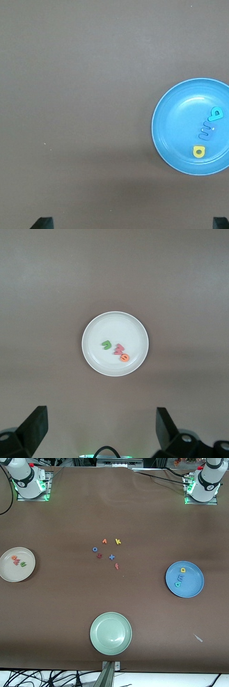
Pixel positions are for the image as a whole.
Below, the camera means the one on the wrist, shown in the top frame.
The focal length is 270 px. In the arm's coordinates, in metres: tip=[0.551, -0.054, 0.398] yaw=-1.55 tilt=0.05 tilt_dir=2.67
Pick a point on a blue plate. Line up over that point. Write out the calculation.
Blue plate: at (176, 105)
Where the gripper would land: (151, 124)
Gap right in the image ≈ 0.052 m
Gap up in the image ≈ 0.040 m
Image right, in the arm's axes = (cos(yaw), sin(yaw)) = (cos(-1.55), sin(-1.55)) = (0.021, -1.000)
Image up, in the arm's axes = (-sin(yaw), cos(yaw)) = (1.000, 0.021)
Move = gap right × image right + gap up × image up = 0.052 × (0.021, -1.000) + 0.040 × (1.000, 0.021) = (0.041, -0.051) m
New position = tip + move = (0.551, -0.054) + (0.041, -0.051) = (0.592, -0.105) m
Length of the move = √(0.041² + (-0.051)²) = 0.065 m
Lined up before the move (within 0.02 m)? 0.065 ≥ 0.02, so no
